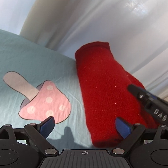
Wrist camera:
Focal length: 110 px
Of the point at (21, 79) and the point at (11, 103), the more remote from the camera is the point at (21, 79).
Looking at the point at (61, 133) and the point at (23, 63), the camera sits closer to the point at (61, 133).
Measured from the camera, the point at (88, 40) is 15 in away.
